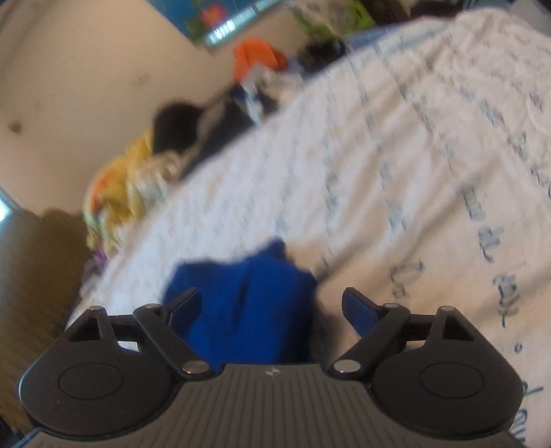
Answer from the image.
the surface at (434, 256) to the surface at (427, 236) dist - 18 mm
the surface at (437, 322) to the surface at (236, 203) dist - 359 mm
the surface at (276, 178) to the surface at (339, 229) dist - 171 mm
